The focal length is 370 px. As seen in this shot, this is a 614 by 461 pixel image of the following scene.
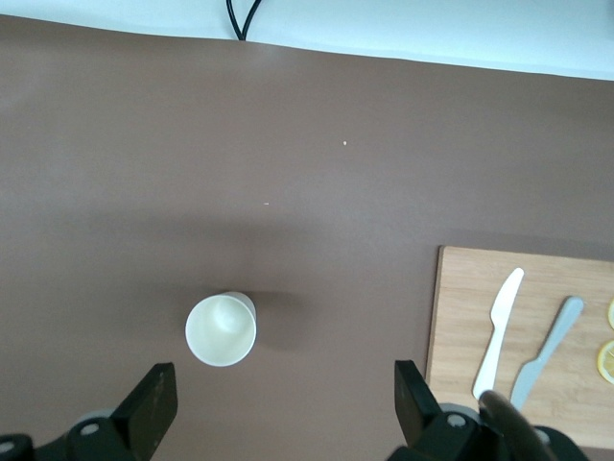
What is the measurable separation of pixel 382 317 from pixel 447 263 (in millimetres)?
107

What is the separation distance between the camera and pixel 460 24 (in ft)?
1.555

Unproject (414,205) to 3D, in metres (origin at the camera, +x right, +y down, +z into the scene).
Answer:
(0.136, -0.035, 0.477)

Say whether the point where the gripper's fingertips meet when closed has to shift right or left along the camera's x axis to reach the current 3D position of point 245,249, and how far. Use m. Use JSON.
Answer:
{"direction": "left", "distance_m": 0.071}

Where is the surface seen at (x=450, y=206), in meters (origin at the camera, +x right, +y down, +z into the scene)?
(0.182, -0.033, 0.477)

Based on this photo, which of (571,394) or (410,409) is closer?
(410,409)

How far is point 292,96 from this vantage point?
0.474 metres

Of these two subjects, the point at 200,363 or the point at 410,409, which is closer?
the point at 410,409

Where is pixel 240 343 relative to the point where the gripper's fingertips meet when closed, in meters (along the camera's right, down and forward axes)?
(-0.072, 0.073, 0.280)

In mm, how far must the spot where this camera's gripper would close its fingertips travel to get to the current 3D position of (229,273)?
327

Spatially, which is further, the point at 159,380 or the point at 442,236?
the point at 442,236

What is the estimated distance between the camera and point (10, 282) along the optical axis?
1.561ft

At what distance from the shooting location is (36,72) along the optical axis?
1.547ft

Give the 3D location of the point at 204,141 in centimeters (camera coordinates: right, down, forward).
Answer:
(-13.4, -11.6, 47.4)

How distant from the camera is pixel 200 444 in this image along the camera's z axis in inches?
18.89

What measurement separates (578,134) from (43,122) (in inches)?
27.21

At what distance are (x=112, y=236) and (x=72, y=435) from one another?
16.62 inches

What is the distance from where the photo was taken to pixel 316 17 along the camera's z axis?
1.550 feet

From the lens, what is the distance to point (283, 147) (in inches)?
18.69

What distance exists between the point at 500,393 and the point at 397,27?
48.5cm

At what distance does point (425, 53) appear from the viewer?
47.4 cm

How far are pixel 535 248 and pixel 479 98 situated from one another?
0.207 m

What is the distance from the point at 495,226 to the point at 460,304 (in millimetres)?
112

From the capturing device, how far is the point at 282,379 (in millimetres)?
480

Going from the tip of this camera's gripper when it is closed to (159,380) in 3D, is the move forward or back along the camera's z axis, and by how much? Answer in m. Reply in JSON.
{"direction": "back", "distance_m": 0.031}
